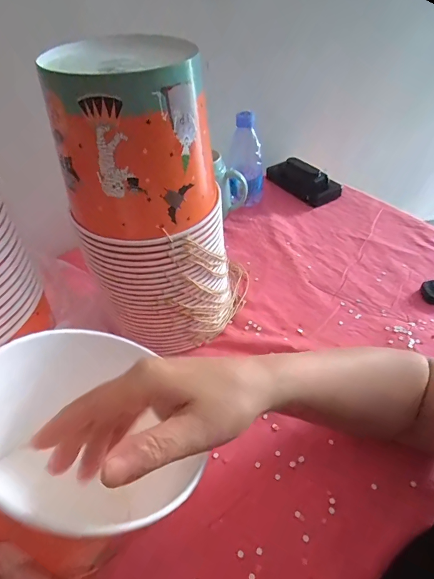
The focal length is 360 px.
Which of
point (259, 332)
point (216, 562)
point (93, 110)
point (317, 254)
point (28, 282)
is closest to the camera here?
point (93, 110)

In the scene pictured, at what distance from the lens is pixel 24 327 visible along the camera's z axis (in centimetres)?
34.7

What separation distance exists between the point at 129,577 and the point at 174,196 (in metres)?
0.321

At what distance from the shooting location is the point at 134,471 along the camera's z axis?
0.174 meters

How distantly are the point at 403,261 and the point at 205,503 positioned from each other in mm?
454

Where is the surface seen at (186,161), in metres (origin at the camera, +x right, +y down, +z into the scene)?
(-0.026, -0.111, 0.310)

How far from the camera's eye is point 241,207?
0.693m

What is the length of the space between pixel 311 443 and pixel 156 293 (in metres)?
0.224

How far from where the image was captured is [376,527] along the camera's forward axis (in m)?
0.314

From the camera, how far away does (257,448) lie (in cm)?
36.8

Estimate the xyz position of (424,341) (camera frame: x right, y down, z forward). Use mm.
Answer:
(255, 64, 442)

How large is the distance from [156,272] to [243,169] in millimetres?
395

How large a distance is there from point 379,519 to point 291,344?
19.8 cm

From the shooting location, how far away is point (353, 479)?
1.128 feet

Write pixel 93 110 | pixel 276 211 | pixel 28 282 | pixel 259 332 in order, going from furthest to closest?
pixel 276 211 > pixel 259 332 > pixel 28 282 > pixel 93 110

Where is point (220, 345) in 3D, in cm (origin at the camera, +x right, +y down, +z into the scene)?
(0.4, 7.1, 45.4)

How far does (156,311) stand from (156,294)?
0.083 feet

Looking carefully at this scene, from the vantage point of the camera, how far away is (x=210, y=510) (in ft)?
1.084

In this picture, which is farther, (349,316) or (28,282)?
(349,316)

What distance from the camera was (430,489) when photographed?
0.335 metres

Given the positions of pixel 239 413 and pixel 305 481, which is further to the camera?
pixel 305 481

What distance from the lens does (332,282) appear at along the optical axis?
0.535 meters

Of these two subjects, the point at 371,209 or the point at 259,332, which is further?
the point at 371,209
